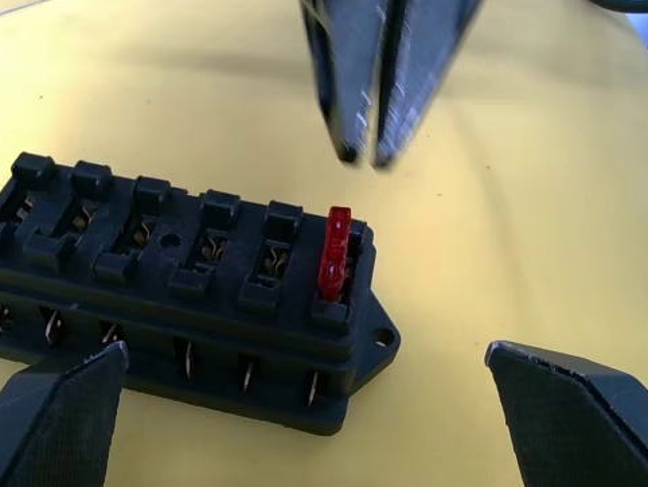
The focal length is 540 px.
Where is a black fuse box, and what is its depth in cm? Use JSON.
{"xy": [85, 258], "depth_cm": 12.1}
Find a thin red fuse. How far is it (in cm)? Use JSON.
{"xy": [332, 267], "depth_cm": 11.3}
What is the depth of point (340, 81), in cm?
8.4
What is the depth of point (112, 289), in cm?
11.6
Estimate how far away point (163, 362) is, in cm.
12.8
